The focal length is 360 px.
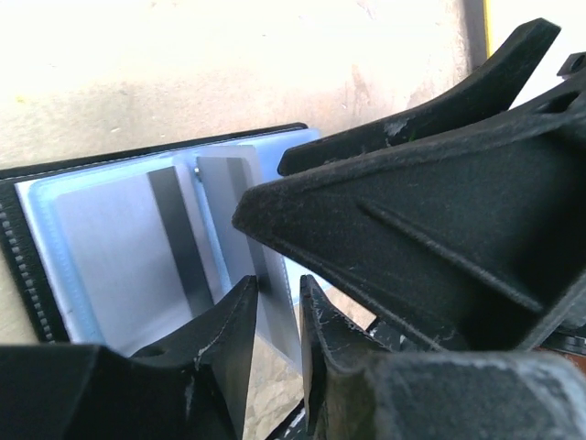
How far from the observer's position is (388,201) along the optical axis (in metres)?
0.091

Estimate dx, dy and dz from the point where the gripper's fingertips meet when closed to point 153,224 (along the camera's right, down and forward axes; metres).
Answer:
(-0.055, -0.024, 0.006)

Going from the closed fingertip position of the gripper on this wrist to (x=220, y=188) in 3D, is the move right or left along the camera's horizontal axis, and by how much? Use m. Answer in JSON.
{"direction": "left", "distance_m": 0.025}

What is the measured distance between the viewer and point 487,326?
0.095 meters

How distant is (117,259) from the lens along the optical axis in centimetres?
14.5

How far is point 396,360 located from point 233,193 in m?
0.121

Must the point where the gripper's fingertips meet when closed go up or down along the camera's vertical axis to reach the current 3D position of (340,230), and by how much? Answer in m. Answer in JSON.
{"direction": "up", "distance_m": 0.023}

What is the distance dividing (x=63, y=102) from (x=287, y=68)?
0.406 feet

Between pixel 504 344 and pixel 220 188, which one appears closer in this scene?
pixel 504 344

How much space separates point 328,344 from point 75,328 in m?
0.110

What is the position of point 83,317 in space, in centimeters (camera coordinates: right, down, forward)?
(-8.3, 3.7, 13.7)

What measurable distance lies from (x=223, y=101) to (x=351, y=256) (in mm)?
120

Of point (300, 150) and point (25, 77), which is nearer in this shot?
point (25, 77)

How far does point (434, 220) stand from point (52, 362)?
0.272 ft

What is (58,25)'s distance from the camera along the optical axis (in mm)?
126

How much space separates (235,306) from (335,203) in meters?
0.042

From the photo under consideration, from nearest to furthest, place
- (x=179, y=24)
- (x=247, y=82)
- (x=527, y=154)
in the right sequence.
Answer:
(x=527, y=154), (x=179, y=24), (x=247, y=82)

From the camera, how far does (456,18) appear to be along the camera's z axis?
39.6 centimetres

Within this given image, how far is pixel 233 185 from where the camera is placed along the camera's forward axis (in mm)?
144

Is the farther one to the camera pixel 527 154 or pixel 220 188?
pixel 220 188

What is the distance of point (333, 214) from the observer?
9.5 cm

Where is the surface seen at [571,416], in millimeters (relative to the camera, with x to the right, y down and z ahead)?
(23, 16, 29)

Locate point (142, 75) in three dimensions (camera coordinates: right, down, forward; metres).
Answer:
(-0.065, -0.062, 0.149)

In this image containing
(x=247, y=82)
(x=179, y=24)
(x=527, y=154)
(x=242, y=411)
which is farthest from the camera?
(x=247, y=82)

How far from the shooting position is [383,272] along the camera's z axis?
0.097 m

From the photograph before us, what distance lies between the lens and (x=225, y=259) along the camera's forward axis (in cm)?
17.3

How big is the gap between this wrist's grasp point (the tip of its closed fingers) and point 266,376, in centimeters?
9.6
